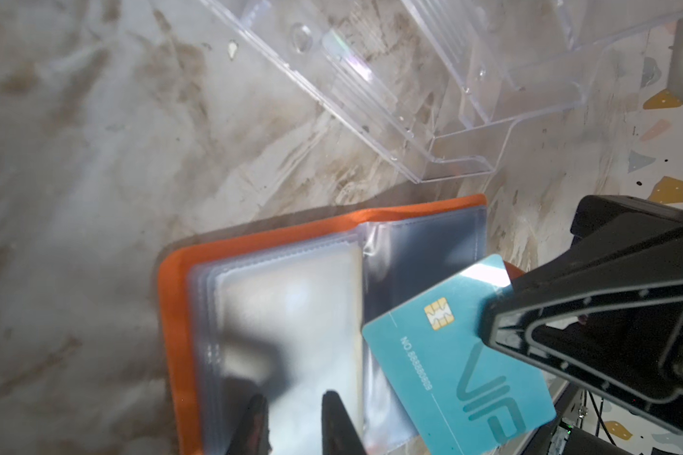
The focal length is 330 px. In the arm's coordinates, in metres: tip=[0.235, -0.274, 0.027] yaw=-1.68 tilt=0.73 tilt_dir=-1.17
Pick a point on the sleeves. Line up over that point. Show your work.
Sleeves: pixel (287, 315)
Going straight down, the gripper lands at: (272, 400)
Error right in the image ~ 0.006 m
Error up in the image ~ 0.025 m
Image right, in the arm's axes = (cos(yaw), sin(yaw)) = (cos(-1.68), sin(-1.68)) = (-0.109, -0.994)
Image up, in the arm's axes = (-sin(yaw), cos(yaw)) = (0.994, -0.109)
Move = error right * image right + error up * image up = 0.006 * (-0.109, -0.994) + 0.025 * (0.994, -0.109) = (0.024, -0.009) m
Target = tip + move = (0.235, -0.274) + (0.024, -0.009) = (0.259, -0.283) m
Distance to move = sqrt(0.024**2 + (-0.009)**2) = 0.026 m
Lined up to begin with (within 0.02 m)? 0.026 >= 0.02, so no
